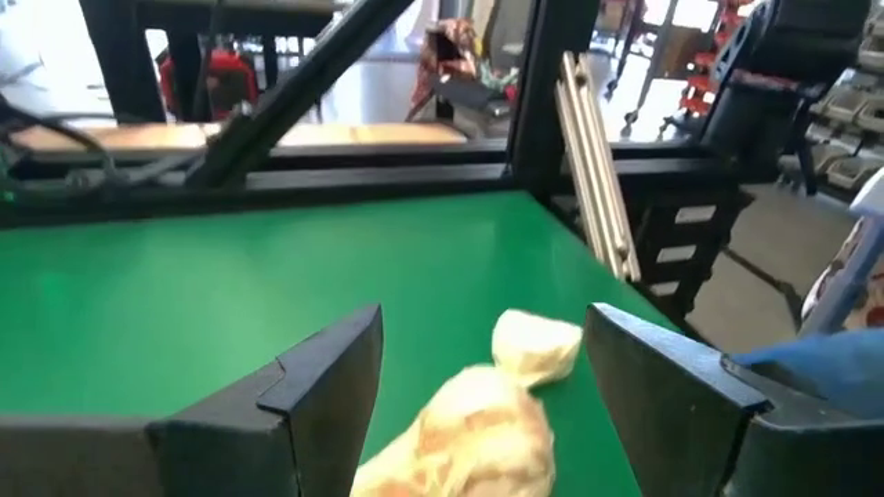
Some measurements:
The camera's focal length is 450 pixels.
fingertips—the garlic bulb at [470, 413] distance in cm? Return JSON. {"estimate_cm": 2.8}
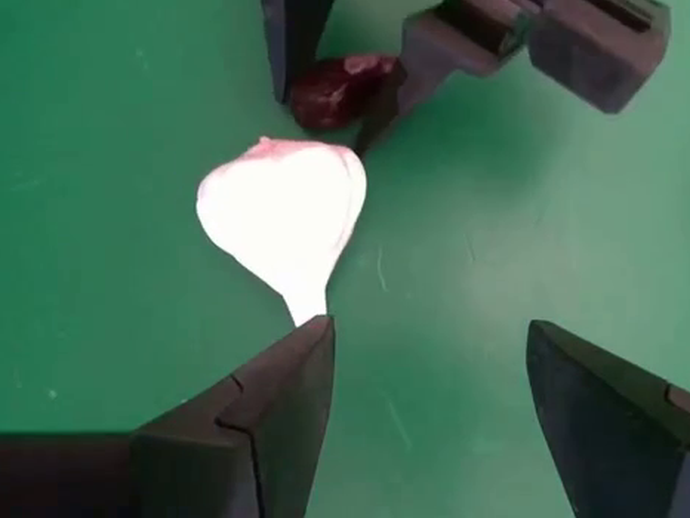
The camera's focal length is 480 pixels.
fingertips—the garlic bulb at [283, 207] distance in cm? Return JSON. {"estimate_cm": 7.6}
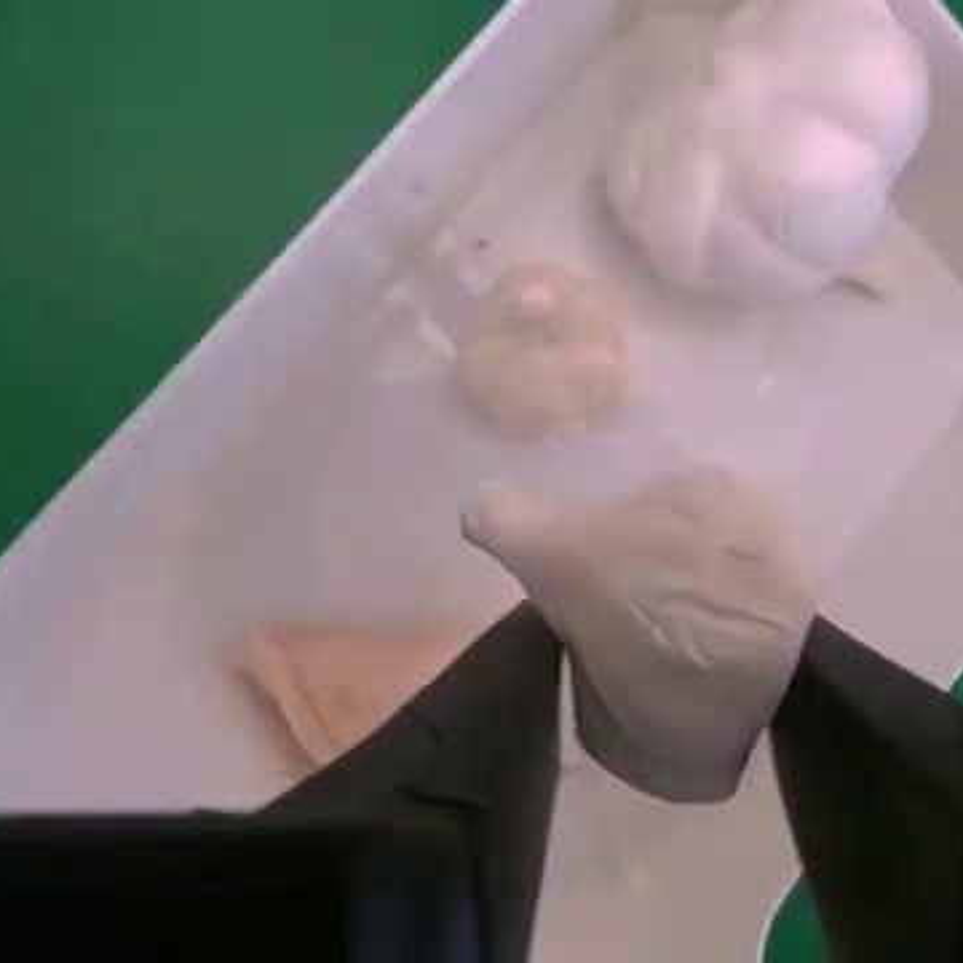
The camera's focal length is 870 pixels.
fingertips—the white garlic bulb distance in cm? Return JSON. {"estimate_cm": 2.4}
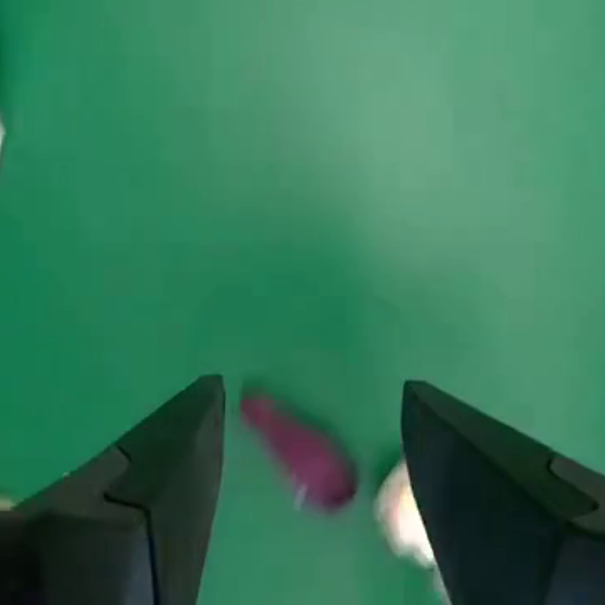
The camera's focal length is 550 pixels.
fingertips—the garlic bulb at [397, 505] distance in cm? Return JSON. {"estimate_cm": 10.8}
